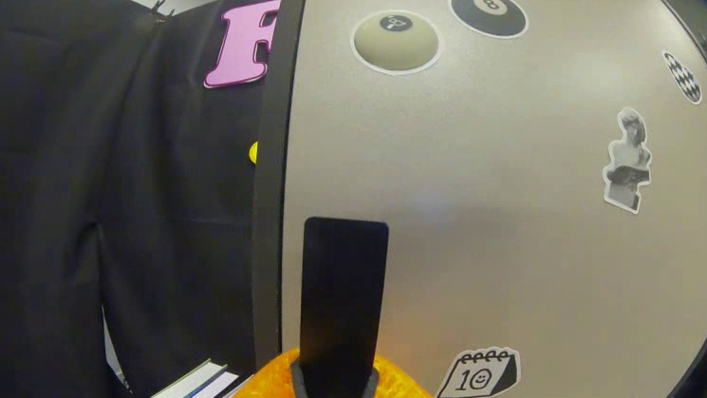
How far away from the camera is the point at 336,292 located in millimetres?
104

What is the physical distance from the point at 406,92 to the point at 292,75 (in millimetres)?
60

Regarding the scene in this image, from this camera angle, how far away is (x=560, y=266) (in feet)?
0.406

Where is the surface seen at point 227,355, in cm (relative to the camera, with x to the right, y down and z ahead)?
(-29.4, 41.1, 59.2)

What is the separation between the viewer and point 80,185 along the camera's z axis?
0.578 meters

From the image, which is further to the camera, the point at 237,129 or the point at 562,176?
the point at 237,129

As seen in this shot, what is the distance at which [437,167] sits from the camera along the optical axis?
0.136 meters

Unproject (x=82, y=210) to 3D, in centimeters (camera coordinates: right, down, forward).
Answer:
(-69.9, 1.1, 57.8)

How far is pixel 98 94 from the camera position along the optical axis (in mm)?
619

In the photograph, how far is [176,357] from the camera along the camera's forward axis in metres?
0.605

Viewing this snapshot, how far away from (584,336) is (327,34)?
0.235 m

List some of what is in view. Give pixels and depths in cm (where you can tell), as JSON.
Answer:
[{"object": "black eight ball", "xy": [489, 12], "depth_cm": 13.2}, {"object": "shoe cabinet door", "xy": [533, 253], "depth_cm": 12.7}, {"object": "figure cut-out", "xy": [628, 161]}, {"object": "calendar sticker", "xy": [479, 374], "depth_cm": 12.9}, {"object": "beige ball", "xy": [396, 42], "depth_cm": 14.1}]

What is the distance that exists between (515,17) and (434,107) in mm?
90

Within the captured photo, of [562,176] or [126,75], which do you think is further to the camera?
[126,75]

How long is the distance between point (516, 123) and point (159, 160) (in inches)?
30.26

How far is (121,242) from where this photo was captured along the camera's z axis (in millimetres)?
637

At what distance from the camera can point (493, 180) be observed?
131 mm

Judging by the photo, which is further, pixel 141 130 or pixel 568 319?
pixel 141 130
